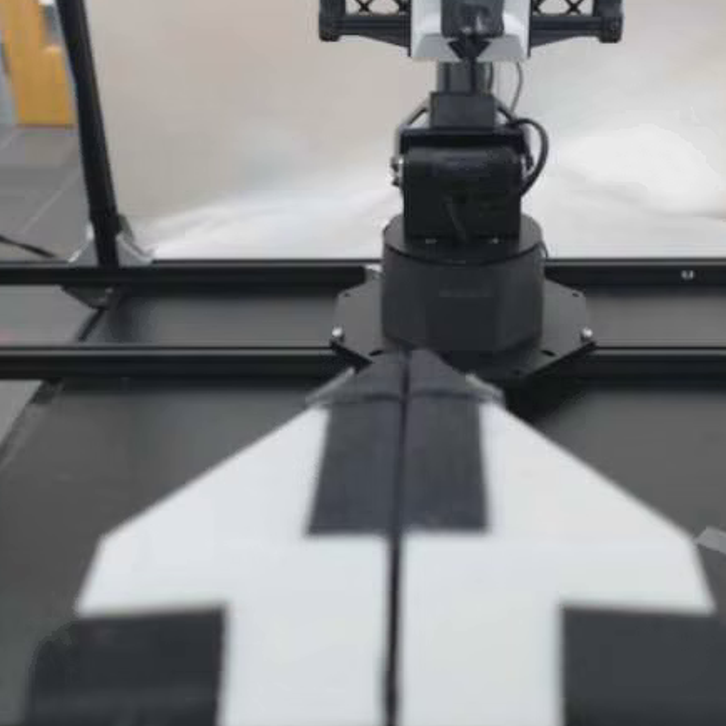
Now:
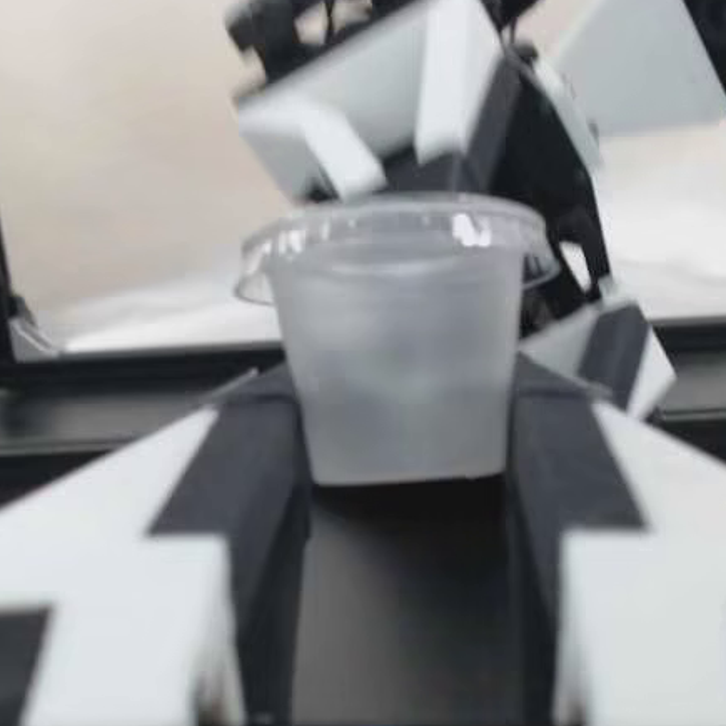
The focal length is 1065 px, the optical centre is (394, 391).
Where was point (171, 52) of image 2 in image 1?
[243, 24]
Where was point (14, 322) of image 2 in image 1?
[118, 236]
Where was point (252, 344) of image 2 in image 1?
[304, 260]
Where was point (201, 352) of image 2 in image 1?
[264, 265]
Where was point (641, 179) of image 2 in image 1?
[609, 131]
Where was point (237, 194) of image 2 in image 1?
[291, 135]
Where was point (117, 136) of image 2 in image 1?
[198, 87]
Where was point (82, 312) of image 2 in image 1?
[165, 223]
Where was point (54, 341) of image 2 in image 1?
[147, 248]
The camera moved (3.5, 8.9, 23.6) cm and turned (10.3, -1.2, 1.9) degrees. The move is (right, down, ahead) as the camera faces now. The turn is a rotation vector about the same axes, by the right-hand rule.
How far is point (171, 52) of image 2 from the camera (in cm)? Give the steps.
Match in image 1: (243, 24)
Lens distortion: small
With the camera's turn undone = (243, 24) rotated by (-10.3, 1.2, -1.9) degrees = (263, 233)
Disparity in y = 233 − 52 = 181 px
Pixels from centre = 233 − 391 = -158 px
Depth = (focal length × move down − pixels from centre × move ahead) / disparity = (1065 × 8.9 − (-158) × 23.6) / 181 = (9478.5 − (-3728.8)) / 181 = 13207.3 / 181 = 73.0 cm
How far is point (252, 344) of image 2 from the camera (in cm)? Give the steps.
Match in image 1: (304, 260)
Lens distortion: small
With the camera's turn undone = (304, 260) rotated by (-10.3, 1.2, -1.9) degrees = (326, 455)
Disparity in y = 455 − 344 = 111 px
Pixels from centre = 455 − 391 = 64 px
Depth = (focal length × move down − pixels from centre × move ahead) / disparity = (1065 × 8.9 − 64 × 23.6) / 111 = (9478.5 − 1510.4) / 111 = 7968.1 / 111 = 71.8 cm
